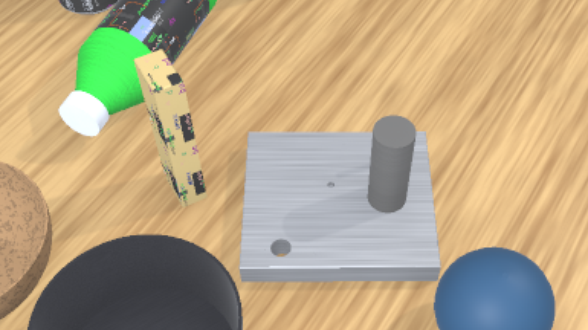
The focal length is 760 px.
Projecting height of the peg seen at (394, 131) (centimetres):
6.4 cm
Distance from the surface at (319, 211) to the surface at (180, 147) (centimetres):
9.6 cm
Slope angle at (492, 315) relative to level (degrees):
39 deg
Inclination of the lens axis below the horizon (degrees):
51 deg
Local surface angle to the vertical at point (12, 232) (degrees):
48 deg
